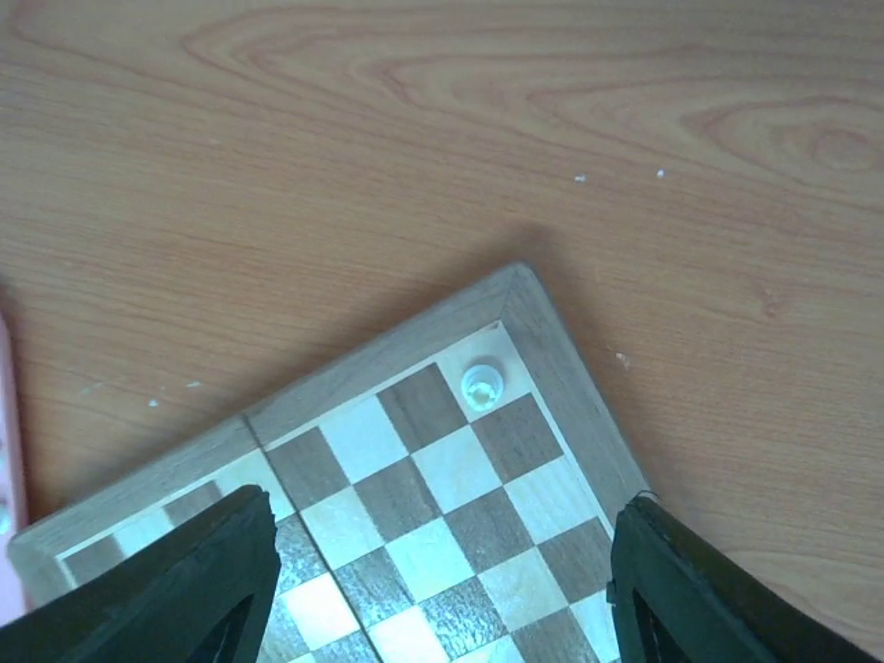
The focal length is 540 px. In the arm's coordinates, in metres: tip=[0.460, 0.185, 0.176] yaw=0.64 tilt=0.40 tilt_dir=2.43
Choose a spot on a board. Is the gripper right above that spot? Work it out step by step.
Board: pixel (446, 525)
Where the gripper would land: (480, 391)
Gap right in the picture ≈ -0.015 m
Gap up in the picture ≈ -0.060 m
Picture right, in the arm's axes = (cos(yaw), sin(yaw)) = (cos(0.64), sin(0.64)) = (0.802, 0.597)
Picture up, in the arm's axes = (-sin(yaw), cos(yaw)) = (-0.597, 0.802)
Move = gap right * picture right + gap up * picture up = -0.015 * (0.802, 0.597) + (-0.060) * (-0.597, 0.802) = (0.024, -0.057) m
New position = tip + move = (0.460, 0.185) + (0.024, -0.057) = (0.484, 0.128) m
Length of the move = sqrt(0.024^2 + (-0.057)^2) = 0.062 m
Lined up (within 0.02 m)? 0.062 >= 0.02, so no
